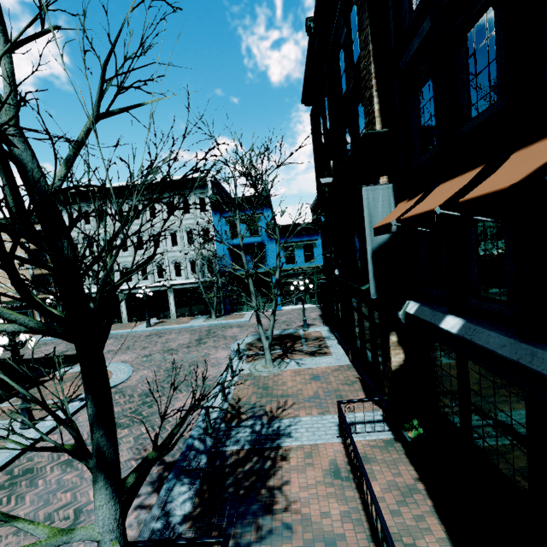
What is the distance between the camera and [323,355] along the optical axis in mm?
13867

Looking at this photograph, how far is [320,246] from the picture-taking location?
26031 millimetres

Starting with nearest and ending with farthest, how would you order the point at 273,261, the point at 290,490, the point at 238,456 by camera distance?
the point at 290,490, the point at 238,456, the point at 273,261

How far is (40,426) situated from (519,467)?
13678mm

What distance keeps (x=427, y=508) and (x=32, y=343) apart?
40.9ft

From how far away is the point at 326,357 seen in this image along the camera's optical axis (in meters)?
13.4

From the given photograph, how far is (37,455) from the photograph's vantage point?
332 inches

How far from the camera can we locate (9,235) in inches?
86.8

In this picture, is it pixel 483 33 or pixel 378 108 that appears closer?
pixel 483 33

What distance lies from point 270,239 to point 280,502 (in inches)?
852

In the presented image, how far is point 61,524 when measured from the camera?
6.01 metres

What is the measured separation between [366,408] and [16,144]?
10125 millimetres

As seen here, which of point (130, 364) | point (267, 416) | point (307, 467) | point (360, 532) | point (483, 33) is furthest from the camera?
point (130, 364)

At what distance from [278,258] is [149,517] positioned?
372 inches

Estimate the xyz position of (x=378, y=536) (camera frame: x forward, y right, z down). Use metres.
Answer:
(4.60, 1.76, 4.42)

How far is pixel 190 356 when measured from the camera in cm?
1602

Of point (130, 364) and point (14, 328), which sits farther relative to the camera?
point (130, 364)

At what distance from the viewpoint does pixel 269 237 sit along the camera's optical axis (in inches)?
1019

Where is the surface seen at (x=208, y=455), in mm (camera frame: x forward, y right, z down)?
(7457, -1759, 4975)

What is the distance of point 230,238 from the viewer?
25484 mm

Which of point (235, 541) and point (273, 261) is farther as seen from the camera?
point (273, 261)

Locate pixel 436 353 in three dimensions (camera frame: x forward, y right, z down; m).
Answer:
(6.42, 3.82, 1.88)

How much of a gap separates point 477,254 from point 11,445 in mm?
14006
